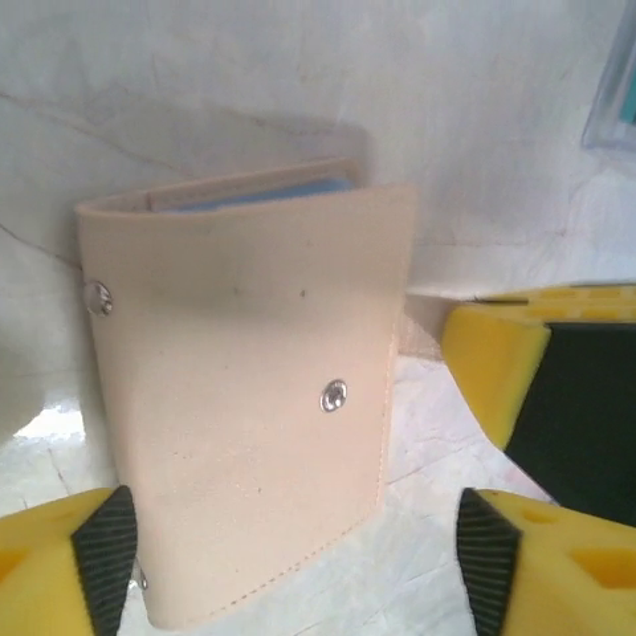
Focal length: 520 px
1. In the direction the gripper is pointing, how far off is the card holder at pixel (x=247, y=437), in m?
Approx. 0.026 metres.
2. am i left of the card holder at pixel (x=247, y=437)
No.
